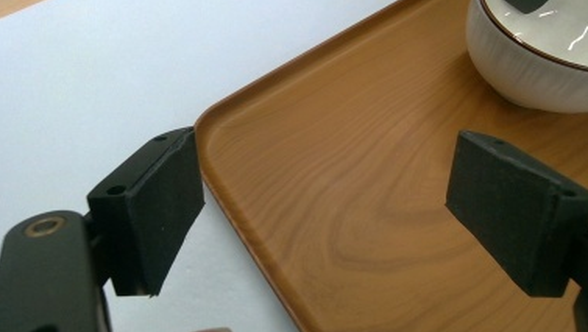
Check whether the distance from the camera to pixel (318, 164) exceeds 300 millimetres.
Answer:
No.
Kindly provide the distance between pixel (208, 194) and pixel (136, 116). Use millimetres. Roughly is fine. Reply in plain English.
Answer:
A straight line from pixel (208, 194) to pixel (136, 116) would be 89 millimetres long.
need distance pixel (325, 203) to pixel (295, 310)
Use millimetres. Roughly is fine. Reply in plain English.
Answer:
Straight-line distance, pixel (325, 203) to pixel (295, 310): 62 millimetres.
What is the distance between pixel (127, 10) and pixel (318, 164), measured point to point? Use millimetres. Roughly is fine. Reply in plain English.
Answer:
distance from pixel (127, 10) to pixel (318, 164) is roughly 237 millimetres
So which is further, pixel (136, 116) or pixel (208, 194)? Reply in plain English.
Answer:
From the camera's viewpoint, the farther of pixel (136, 116) and pixel (208, 194) is pixel (136, 116).
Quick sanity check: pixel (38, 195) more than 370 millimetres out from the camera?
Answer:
No.
